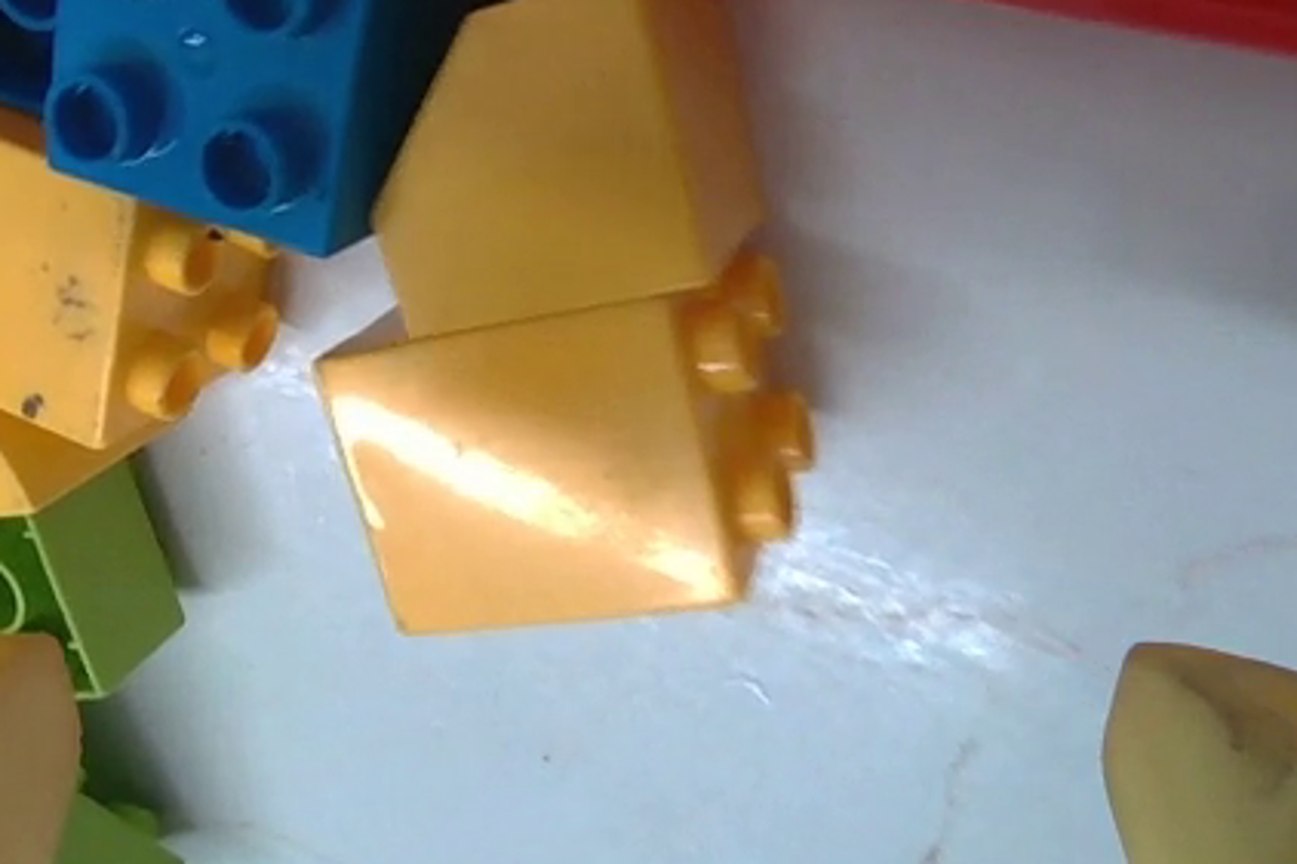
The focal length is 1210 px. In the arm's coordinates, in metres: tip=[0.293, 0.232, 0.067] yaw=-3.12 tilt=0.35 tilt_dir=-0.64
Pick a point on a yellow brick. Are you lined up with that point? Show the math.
Yellow brick: pixel (72, 305)
Where the gripper would land: (662, 551)
Gap right in the image ≈ -0.066 m
Gap up in the image ≈ 0.019 m
Image right, in the arm's axes = (cos(yaw), sin(yaw)) = (cos(-3.12), sin(-3.12)) = (-1.000, -0.022)
Image up, in the arm's axes = (-sin(yaw), cos(yaw)) = (0.022, -1.000)
Move = gap right × image right + gap up × image up = -0.066 × (-1.000, -0.022) + 0.019 × (0.022, -1.000) = (0.066, -0.018) m
New position = tip + move = (0.293, 0.232) + (0.066, -0.018) = (0.359, 0.214) m
Distance to move = √(0.066² + (-0.018)²) = 0.068 m
Lined up (within 0.02 m)? 0.068 ≥ 0.02, so no
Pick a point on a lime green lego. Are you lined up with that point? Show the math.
Lime green lego: pixel (78, 573)
Where the gripper would land: (662, 551)
Gap right in the image ≈ -0.079 m
Gap up in the image ≈ -0.021 m
Image right, in the arm's axes = (cos(yaw), sin(yaw)) = (cos(-3.12), sin(-3.12)) = (-1.000, -0.022)
Image up, in the arm's axes = (-sin(yaw), cos(yaw)) = (0.022, -1.000)
Move = gap right × image right + gap up × image up = -0.079 × (-1.000, -0.022) + (-0.021) × (0.022, -1.000) = (0.079, 0.023) m
New position = tip + move = (0.293, 0.232) + (0.079, 0.023) = (0.372, 0.255) m
Distance to move = √(0.079² + 0.023²) = 0.082 m
Lined up (within 0.02 m)? 0.082 ≥ 0.02, so no
